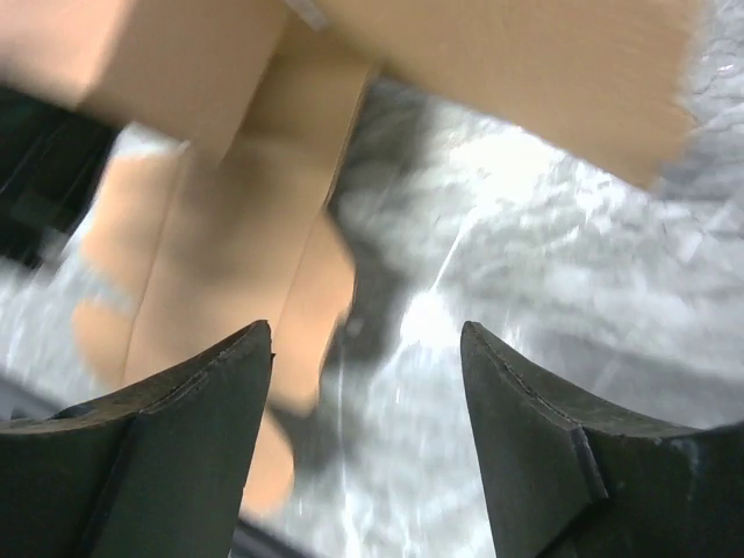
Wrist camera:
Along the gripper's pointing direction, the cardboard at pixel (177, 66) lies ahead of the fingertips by 2 inches.
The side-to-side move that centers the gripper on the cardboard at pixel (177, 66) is 2 inches to the left.
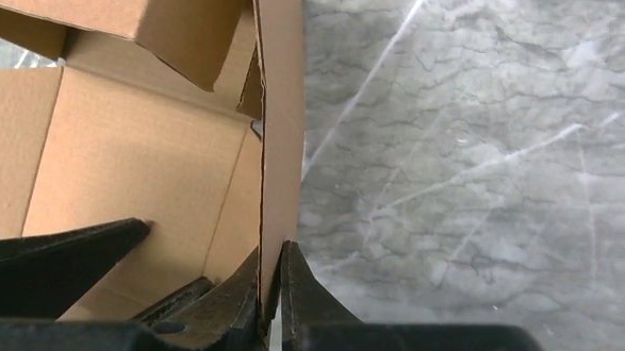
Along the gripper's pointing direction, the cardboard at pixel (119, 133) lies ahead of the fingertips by 3 inches.
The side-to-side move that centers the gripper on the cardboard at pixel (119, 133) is 3 inches to the left.
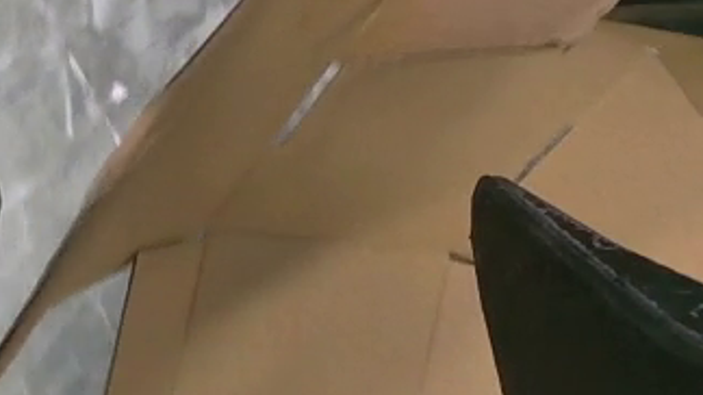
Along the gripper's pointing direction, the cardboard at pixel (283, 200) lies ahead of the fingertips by 3 inches.
